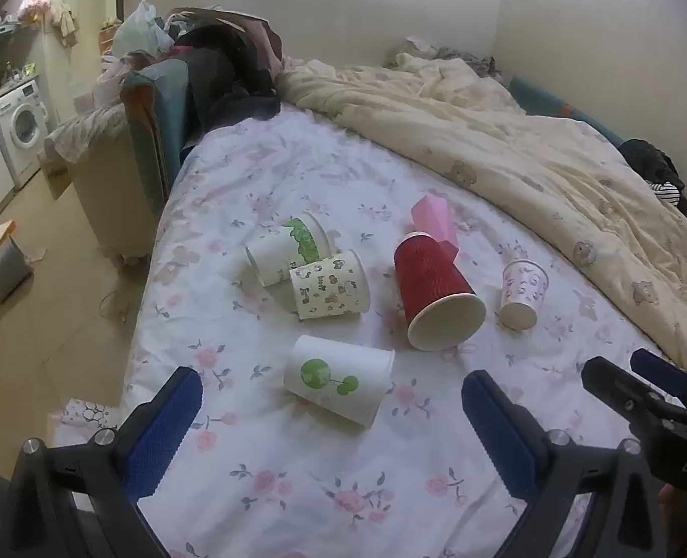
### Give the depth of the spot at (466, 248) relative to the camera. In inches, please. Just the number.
18.3

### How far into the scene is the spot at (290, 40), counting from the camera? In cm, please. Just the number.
118.8

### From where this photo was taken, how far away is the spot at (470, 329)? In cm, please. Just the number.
31.4

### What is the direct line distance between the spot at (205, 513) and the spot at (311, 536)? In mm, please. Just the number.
83

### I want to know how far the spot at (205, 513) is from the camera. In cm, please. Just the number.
16.1

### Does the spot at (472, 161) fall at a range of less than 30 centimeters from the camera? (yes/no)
no

